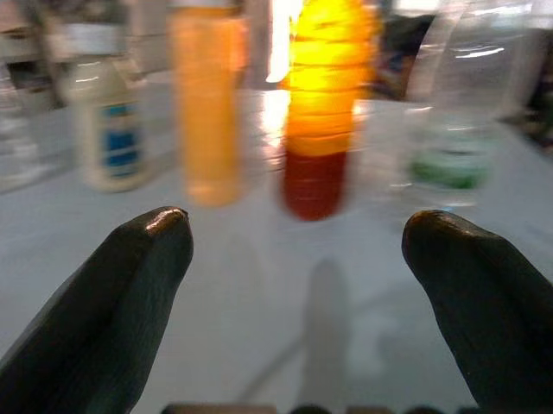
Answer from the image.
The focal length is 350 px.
* **distance camera to the small white bottle at pixel (105, 129):** 32.4 centimeters.
* **nearest pick (point (130, 336), point (298, 109)):** Point (130, 336).
* **point (335, 376) distance from lens:** 19.3 centimeters.
* **estimated depth of point (227, 77):** 28.5 centimeters.
* **range delta point (263, 329) minus point (455, 294):** 13.6 centimeters.
* **distance the small white bottle at pixel (105, 129) to point (298, 109):** 17.6 centimeters.
* **point (208, 103) range from camera:** 29.0 centimeters.
* **point (208, 103) to point (455, 294) straight line:** 25.2 centimeters.
